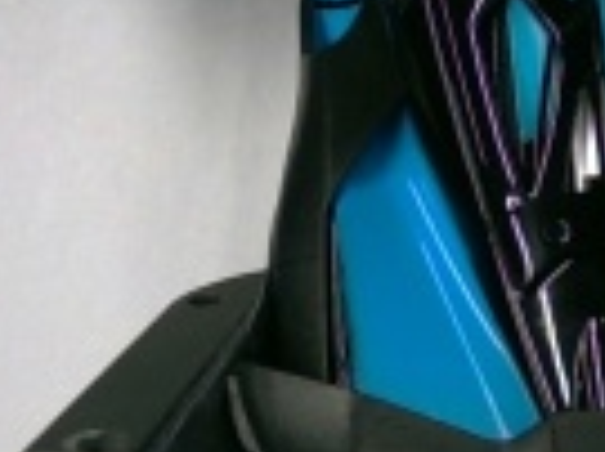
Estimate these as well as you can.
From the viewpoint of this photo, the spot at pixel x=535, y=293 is 0.075 m away.
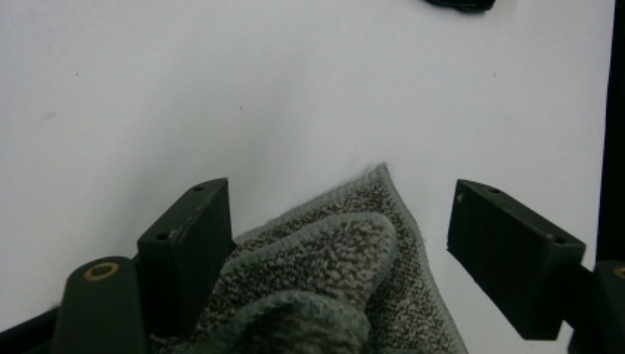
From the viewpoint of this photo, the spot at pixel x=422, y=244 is 0.140 m away.
